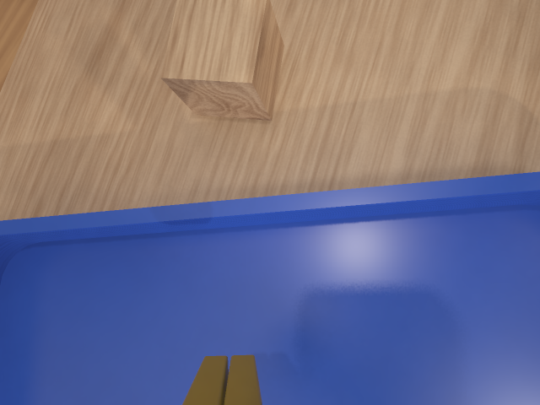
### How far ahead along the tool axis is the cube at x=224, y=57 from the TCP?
The cube at x=224, y=57 is 5.6 centimetres ahead.

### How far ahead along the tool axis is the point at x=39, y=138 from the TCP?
The point at x=39, y=138 is 10.2 centimetres ahead.

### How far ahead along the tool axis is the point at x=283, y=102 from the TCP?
The point at x=283, y=102 is 8.2 centimetres ahead.

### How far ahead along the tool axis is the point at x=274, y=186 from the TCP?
The point at x=274, y=186 is 7.1 centimetres ahead.

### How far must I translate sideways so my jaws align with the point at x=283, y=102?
1.5 centimetres right, more or less.

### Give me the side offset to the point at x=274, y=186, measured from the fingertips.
It's 1.2 centimetres right.

